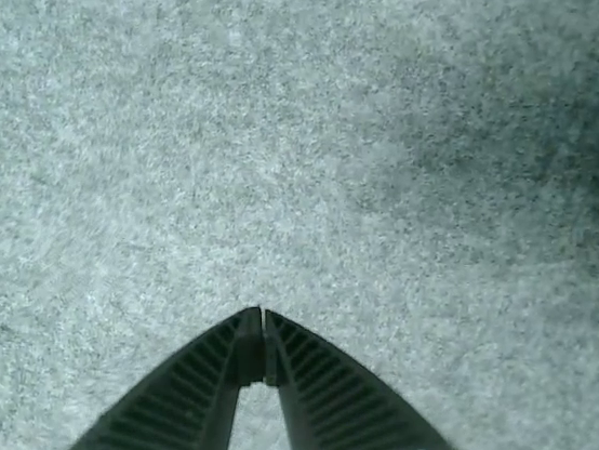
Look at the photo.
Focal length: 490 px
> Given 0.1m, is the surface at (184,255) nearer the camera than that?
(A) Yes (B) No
(B)
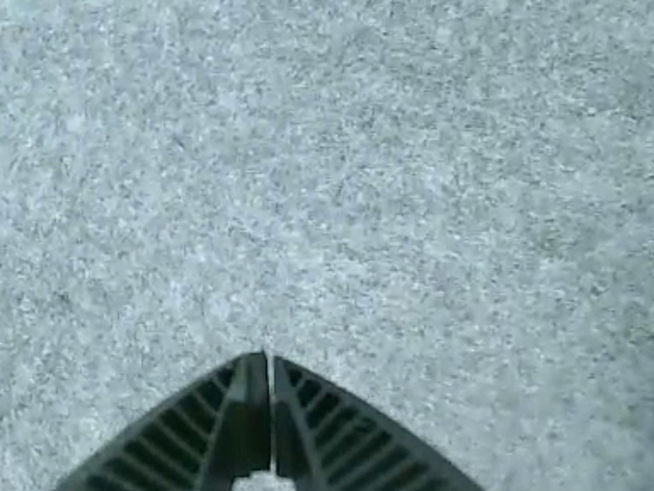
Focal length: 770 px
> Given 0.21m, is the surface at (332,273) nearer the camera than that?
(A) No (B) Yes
(A)
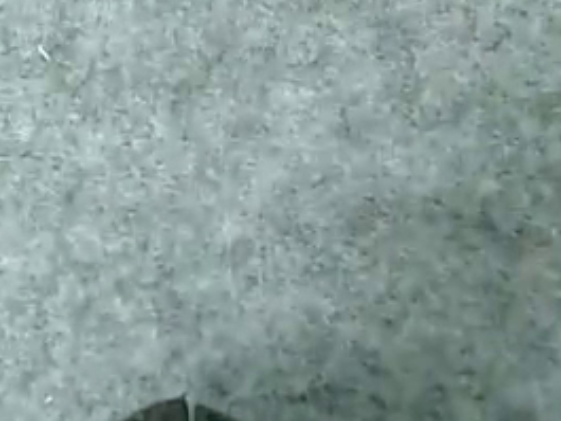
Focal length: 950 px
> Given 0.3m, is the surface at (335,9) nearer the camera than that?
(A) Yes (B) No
(A)
